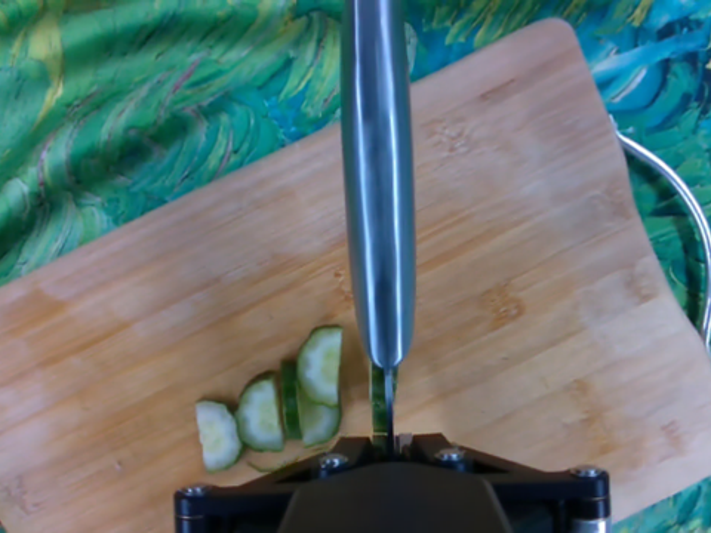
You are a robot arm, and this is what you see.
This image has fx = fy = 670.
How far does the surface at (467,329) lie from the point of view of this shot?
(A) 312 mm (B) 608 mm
A
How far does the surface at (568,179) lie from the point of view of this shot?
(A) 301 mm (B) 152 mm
A
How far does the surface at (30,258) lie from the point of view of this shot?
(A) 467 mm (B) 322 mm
B
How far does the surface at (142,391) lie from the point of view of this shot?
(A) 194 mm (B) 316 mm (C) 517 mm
B
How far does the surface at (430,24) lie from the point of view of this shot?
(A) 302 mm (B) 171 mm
A
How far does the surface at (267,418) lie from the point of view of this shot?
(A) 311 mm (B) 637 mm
A
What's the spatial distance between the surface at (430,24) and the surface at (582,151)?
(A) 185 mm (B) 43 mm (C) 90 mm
C
